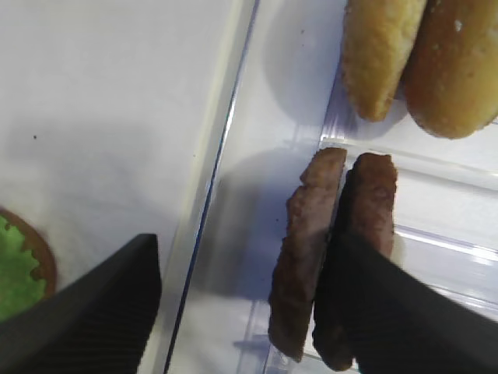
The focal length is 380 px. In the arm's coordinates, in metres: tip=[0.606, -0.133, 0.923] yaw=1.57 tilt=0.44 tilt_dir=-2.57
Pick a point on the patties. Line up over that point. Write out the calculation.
Patties: at (331, 252)
Going straight down, the gripper lands at: (292, 214)
Error right in the image ≈ 0.025 m
Error up in the image ≈ -0.002 m
Image right, in the arm's axes = (cos(yaw), sin(yaw)) = (cos(1.57), sin(1.57)) = (0.001, 1.000)
Image up, in the arm's axes = (-sin(yaw), cos(yaw)) = (-1.000, 0.001)
Move = error right * image right + error up * image up = 0.025 * (0.001, 1.000) + (-0.002) * (-1.000, 0.001) = (0.002, 0.025) m
Goal = tip + move = (0.606, -0.133) + (0.002, 0.025) = (0.608, -0.108) m
Distance to move = sqrt(0.002^2 + 0.025^2) = 0.025 m
Lined up before the move (within 0.02 m)? 0.025 >= 0.02, so no
